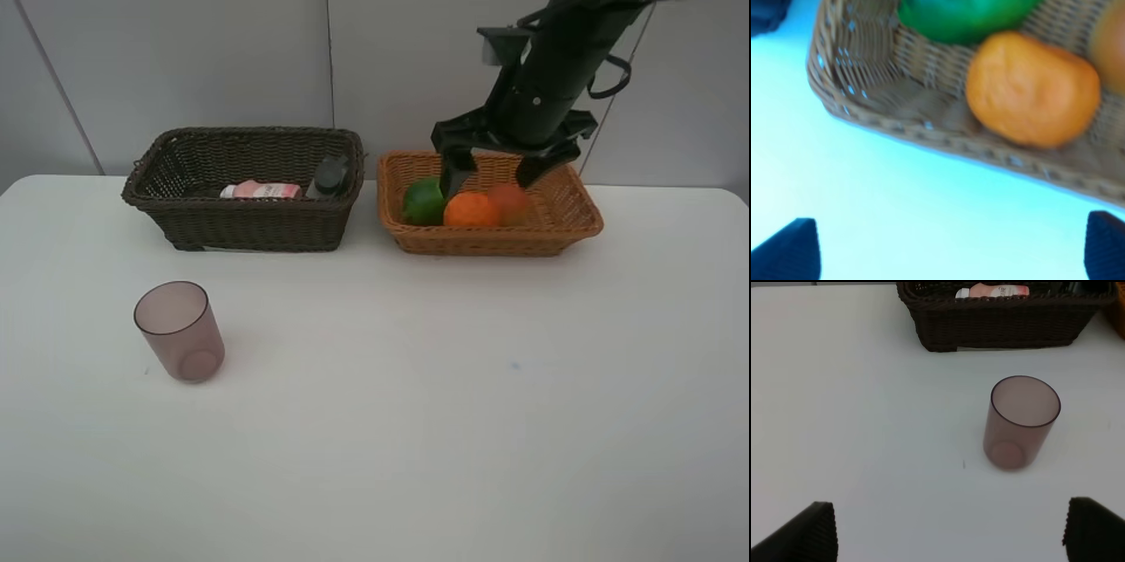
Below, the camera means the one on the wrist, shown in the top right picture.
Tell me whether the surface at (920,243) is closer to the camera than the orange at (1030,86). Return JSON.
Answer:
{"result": false}
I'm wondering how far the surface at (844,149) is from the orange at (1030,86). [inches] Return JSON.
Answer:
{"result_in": 5.9}
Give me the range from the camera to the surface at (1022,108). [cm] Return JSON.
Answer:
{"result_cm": 19.6}
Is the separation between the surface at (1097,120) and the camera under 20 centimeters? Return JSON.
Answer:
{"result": false}
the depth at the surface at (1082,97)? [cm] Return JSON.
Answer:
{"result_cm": 19.9}
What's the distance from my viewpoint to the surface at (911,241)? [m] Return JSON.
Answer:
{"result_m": 0.280}
